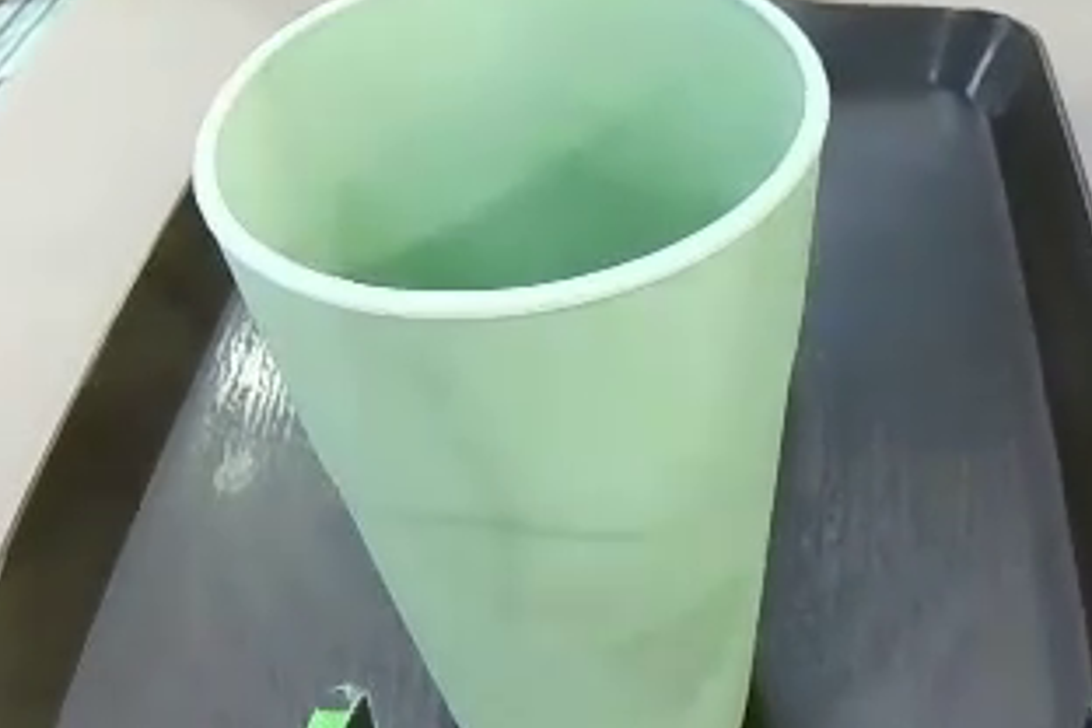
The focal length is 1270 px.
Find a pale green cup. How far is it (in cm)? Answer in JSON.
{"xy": [509, 187], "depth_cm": 21.8}
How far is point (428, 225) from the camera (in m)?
0.216
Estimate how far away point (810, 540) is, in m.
0.311
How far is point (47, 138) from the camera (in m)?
0.473
